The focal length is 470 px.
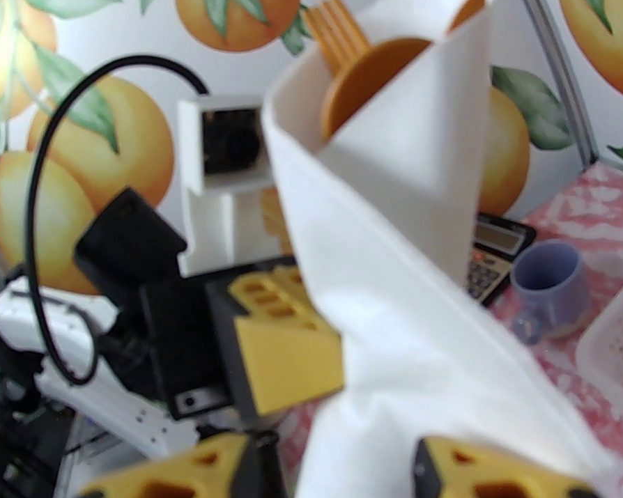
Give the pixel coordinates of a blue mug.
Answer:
[549, 287]

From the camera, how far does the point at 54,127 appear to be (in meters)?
0.173

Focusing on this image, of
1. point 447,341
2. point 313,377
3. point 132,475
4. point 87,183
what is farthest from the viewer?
point 87,183

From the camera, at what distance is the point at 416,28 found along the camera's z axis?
0.379 ft

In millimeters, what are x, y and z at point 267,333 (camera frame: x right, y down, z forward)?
(-14, 26, 145)

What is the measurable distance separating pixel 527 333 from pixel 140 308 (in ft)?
1.352

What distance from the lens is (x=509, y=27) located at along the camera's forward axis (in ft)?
2.191

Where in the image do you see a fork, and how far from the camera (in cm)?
(336, 30), 11.3 cm

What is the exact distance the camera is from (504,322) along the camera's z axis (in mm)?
576

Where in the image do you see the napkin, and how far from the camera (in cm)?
[406, 349], 10.5 cm

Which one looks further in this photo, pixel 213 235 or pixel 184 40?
pixel 184 40

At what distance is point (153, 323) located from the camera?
0.188m

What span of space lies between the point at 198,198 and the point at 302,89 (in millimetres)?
105

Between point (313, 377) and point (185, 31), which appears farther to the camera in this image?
point (185, 31)

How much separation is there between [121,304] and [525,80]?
2.416 feet

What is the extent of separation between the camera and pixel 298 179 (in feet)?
0.344

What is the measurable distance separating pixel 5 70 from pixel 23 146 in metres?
0.129

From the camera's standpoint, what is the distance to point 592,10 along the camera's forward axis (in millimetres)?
533

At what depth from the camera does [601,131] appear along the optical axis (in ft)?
2.318

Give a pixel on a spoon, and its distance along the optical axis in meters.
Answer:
(364, 76), 0.105 meters

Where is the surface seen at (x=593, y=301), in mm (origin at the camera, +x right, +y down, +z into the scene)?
(357, 70, 509)
